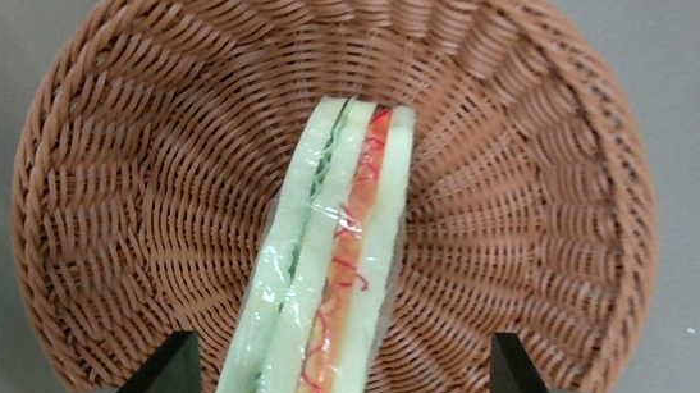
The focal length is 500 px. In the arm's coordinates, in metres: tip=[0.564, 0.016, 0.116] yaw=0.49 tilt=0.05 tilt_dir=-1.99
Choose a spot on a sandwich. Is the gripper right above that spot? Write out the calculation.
Sandwich: pixel (321, 291)
Spot straight below the gripper: (354, 316)
Error right in the picture ≈ -0.012 m
Error up in the picture ≈ 0.009 m
Picture right, in the arm's axes = (cos(yaw), sin(yaw)) = (cos(0.49), sin(0.49)) = (0.882, 0.471)
Picture up, in the arm's axes = (-sin(yaw), cos(yaw)) = (-0.471, 0.882)
Move = error right * picture right + error up * picture up = -0.012 * (0.882, 0.471) + 0.009 * (-0.471, 0.882) = (-0.015, 0.002) m
Goal = tip + move = (0.564, 0.016) + (-0.015, 0.002) = (0.549, 0.018) m
Distance to move = sqrt((-0.015)^2 + 0.002^2) = 0.015 m
Lined up (within 0.02 m)? 0.015 < 0.02, so yes
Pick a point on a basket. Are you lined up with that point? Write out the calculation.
Basket: pixel (128, 161)
Spot straight below the gripper: (354, 316)
Error right in the picture ≈ -0.126 m
Error up in the picture ≈ 0.044 m
Picture right, in the arm's axes = (cos(yaw), sin(yaw)) = (cos(0.49), sin(0.49)) = (0.882, 0.471)
Picture up, in the arm's axes = (-sin(yaw), cos(yaw)) = (-0.471, 0.882)
Move = error right * picture right + error up * picture up = -0.126 * (0.882, 0.471) + 0.044 * (-0.471, 0.882) = (-0.132, -0.021) m
Goal = tip + move = (0.564, 0.016) + (-0.132, -0.021) = (0.432, -0.005) m
Distance to move = sqrt((-0.132)^2 + (-0.021)^2) = 0.134 m
Lined up (within 0.02 m)? 0.134 >= 0.02, so no
